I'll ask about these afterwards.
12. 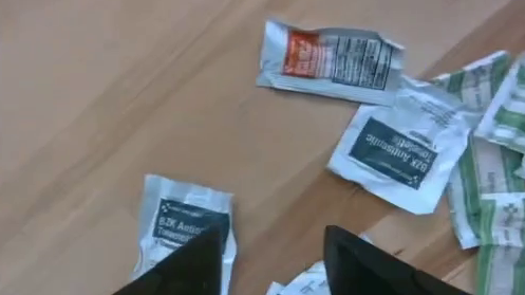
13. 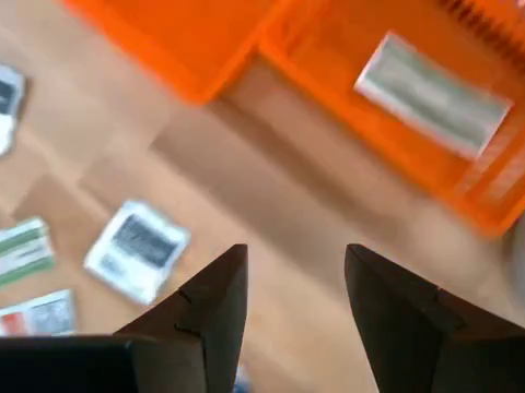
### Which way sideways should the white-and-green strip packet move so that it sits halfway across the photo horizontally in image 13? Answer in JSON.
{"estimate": "left"}

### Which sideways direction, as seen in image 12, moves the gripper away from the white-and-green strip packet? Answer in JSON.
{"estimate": "left"}

